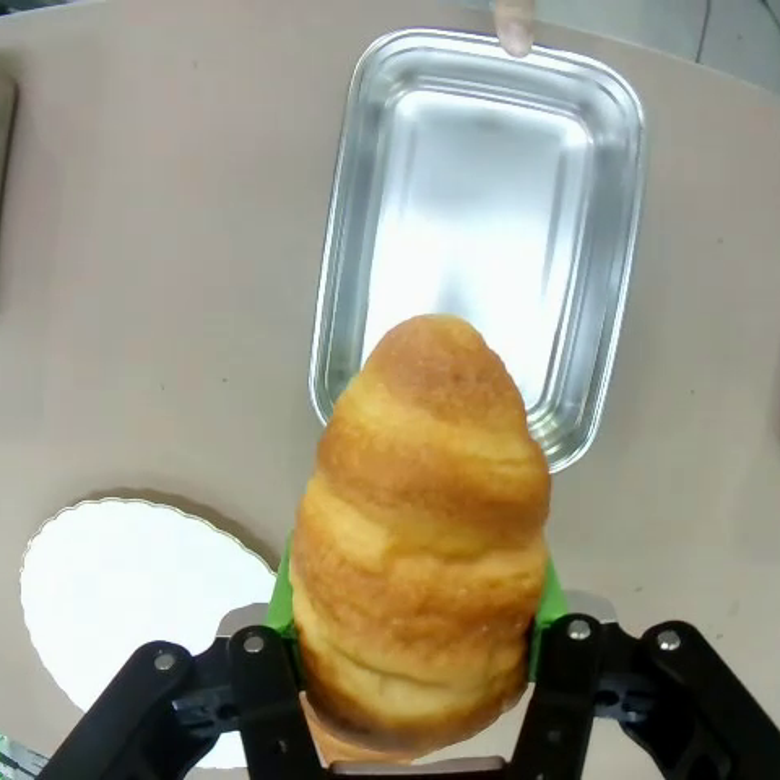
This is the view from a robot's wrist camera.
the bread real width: 1.8 inches
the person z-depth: 7.8 inches
